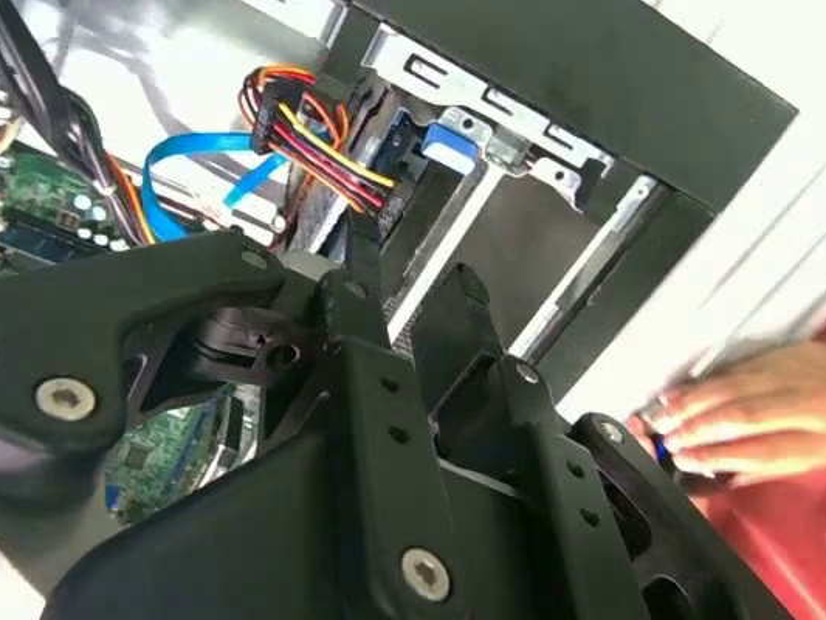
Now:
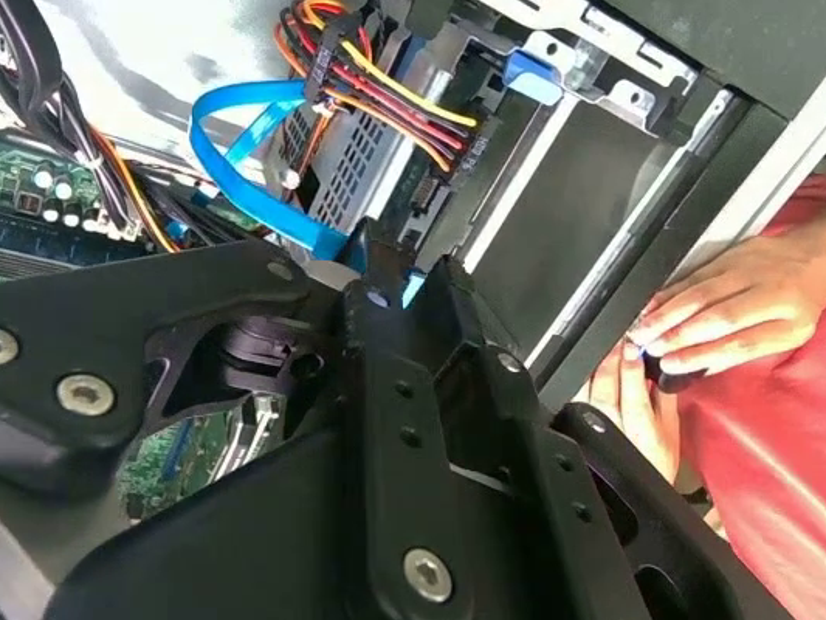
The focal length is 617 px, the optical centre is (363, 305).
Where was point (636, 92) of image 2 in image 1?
[559, 170]
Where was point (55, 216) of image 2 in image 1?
[88, 234]
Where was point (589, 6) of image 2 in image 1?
[489, 88]
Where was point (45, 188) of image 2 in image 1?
[84, 209]
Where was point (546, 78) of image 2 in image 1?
[459, 149]
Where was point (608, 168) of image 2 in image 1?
[559, 242]
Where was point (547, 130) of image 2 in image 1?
[474, 199]
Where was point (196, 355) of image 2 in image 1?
on the gripper
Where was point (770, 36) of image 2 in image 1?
[682, 129]
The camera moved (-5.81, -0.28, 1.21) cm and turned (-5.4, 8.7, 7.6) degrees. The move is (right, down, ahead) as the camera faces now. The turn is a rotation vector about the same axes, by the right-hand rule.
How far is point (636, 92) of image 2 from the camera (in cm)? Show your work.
In image 1: (559, 170)
Lens distortion: small
With the camera's turn undone = (559, 170) rotated by (5.4, -8.7, -7.6) degrees = (441, 95)
Shift in x = 441 - 636 = -195 px
Pixels from centre = 441 - 363 = 78 px
Depth = (focal length * move right - pixels from centre * move ahead) / shift = (617 * (-5.81) - 78 * 1.21) / (-195) = (-3584.77 - 94.38) / (-195) = -3679.15 / (-195) = 18.9 cm
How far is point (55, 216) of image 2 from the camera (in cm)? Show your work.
In image 1: (88, 234)
Lens distortion: small
With the camera's turn undone = (88, 234) rotated by (5.4, -8.7, -7.6) degrees = (-50, 213)
Shift in x = -50 - 55 = -105 px
Pixels from centre = -50 - 363 = -413 px
Depth = (focal length * move right - pixels from centre * move ahead) / shift = (617 * (-5.81) - (-413) * 1.21) / (-105) = (-3584.77 - (-499.73)) / (-105) = -3085.04 / (-105) = 29.4 cm
